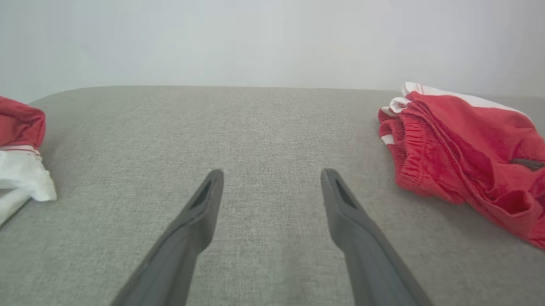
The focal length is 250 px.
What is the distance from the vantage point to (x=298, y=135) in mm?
267

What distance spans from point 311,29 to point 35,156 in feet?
1.69

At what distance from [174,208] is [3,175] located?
0.407 ft

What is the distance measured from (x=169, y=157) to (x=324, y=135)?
0.16 m

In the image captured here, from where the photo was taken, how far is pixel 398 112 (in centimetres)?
24.0

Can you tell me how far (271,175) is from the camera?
213mm

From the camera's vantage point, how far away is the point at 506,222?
17.2 cm

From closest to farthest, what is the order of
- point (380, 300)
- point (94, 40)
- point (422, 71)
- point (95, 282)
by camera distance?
point (380, 300), point (95, 282), point (94, 40), point (422, 71)

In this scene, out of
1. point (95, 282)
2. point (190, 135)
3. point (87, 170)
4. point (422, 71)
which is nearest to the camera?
point (95, 282)

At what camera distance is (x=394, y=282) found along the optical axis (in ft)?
0.20

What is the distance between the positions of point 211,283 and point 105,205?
0.11 meters

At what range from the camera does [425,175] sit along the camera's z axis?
187 millimetres

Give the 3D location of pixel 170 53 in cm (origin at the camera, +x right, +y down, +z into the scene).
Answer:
(-22.2, -21.6, 53.3)

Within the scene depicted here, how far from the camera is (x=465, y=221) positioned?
184mm

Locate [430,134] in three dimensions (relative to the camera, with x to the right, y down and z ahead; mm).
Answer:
(136, -16, 208)

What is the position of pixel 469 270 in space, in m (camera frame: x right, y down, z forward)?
(0.133, 0.079, 0.154)

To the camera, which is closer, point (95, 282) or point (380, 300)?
point (380, 300)

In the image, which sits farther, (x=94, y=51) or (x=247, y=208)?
(x=94, y=51)

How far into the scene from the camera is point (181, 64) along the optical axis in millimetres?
546

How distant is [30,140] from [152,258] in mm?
236

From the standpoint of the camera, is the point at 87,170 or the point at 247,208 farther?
the point at 87,170

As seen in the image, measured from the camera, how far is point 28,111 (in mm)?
213

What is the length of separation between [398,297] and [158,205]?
0.569ft
